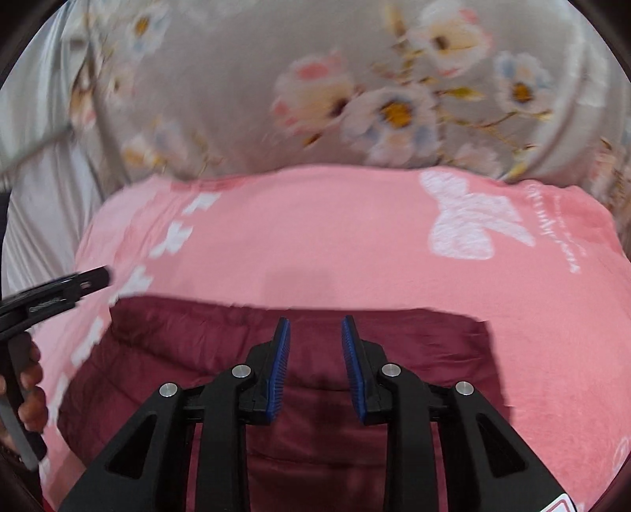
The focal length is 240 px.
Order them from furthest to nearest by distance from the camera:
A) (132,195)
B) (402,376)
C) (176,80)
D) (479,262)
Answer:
(132,195) > (176,80) > (479,262) > (402,376)

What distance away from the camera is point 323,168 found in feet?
1.795

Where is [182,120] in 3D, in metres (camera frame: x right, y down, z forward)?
(-0.334, -0.360, 0.467)

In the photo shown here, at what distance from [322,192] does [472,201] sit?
0.307 meters

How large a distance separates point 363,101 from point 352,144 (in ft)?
0.368

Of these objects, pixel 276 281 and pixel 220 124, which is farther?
pixel 220 124

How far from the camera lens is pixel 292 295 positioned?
12.72 inches

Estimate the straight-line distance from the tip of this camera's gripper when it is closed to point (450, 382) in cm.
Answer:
14.4

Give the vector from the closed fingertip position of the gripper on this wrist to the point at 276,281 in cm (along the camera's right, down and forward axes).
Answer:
(-5.9, -1.2, 21.8)

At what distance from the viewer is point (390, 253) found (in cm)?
34.4

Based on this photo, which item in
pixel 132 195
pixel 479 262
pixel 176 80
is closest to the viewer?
pixel 479 262

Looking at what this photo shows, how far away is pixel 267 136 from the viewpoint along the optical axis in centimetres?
49.4

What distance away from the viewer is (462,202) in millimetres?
410

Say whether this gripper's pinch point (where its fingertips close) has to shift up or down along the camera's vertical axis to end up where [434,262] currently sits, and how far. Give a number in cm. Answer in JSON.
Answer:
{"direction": "up", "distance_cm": 3.9}

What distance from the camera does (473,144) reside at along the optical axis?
421 mm

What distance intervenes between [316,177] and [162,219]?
0.406 meters

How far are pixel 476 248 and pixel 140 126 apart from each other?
0.841 metres

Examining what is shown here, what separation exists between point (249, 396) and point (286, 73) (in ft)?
1.672

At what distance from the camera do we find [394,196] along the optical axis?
1.458 ft

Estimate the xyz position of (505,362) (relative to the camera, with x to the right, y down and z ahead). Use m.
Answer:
(0.200, 0.104, 0.186)

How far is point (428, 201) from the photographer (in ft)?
1.399

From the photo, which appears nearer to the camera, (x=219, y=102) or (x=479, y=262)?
(x=479, y=262)

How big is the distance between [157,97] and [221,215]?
376 millimetres

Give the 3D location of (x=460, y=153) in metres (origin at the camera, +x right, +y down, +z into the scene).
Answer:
(0.332, -0.257, 0.450)

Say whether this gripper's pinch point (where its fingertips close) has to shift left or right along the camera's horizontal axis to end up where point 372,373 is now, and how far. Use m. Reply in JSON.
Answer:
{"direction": "right", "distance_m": 0.018}

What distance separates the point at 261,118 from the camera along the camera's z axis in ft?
1.491

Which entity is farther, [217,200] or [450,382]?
[217,200]
